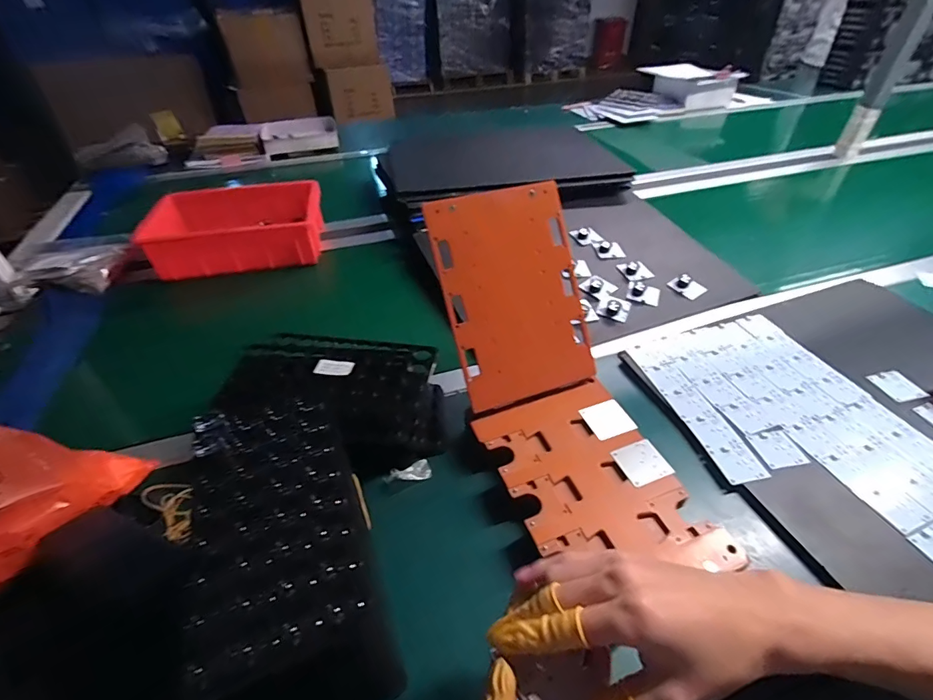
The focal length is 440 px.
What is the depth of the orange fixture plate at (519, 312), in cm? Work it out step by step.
Edge pixels: (487, 192), (535, 398)
Actual size: about 24.5 cm
Size in the image = sqrt((535 - 487)^2 + (398 - 192)^2) = 212 px
Distance = focal length * actual size / size in the image = 440 * 24.5 / 212 = 50.8 cm
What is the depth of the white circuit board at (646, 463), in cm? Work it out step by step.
Edge pixels: (610, 453), (674, 472)
Actual size: about 7.0 cm
Size in the image = sqrt((674 - 610)^2 + (472 - 453)^2) = 67 px
Distance = focal length * actual size / size in the image = 440 * 7.0 / 67 = 46.0 cm
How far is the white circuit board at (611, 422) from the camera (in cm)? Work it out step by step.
Edge pixels: (578, 411), (637, 428)
Actual size: about 7.0 cm
Size in the image = sqrt((637 - 578)^2 + (428 - 411)^2) = 61 px
Distance = focal length * actual size / size in the image = 440 * 7.0 / 61 = 50.5 cm
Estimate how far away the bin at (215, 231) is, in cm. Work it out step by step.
Edge pixels: (132, 241), (323, 220)
Actual size: about 37.5 cm
Size in the image = sqrt((323 - 132)^2 + (241 - 220)^2) = 192 px
Distance = focal length * actual size / size in the image = 440 * 37.5 / 192 = 85.9 cm
